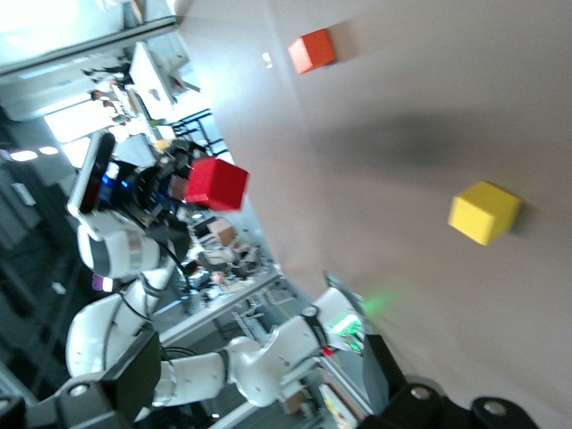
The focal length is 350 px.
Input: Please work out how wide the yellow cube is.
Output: ~0.078 m
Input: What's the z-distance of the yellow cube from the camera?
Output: ~0.387 m
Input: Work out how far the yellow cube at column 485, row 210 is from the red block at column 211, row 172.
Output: ~0.312 m
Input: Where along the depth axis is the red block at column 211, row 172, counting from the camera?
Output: ~0.391 m
